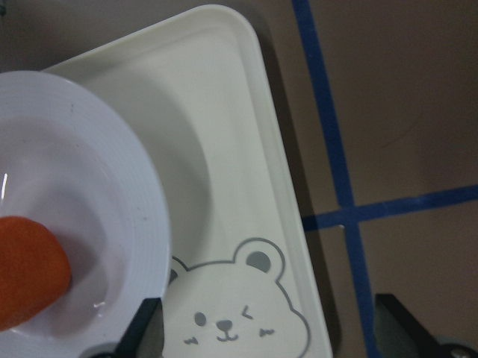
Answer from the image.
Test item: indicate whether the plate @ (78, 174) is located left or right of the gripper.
Pretty sure it's left.

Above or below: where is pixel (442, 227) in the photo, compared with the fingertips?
Pixel (442, 227) appears above the fingertips in the photo.

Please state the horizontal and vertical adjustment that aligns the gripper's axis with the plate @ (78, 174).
Shift 128 mm to the left and 51 mm up.

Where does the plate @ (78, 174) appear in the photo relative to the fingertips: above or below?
The plate @ (78, 174) appears above the fingertips in the photo.

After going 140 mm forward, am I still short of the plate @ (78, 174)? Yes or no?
no

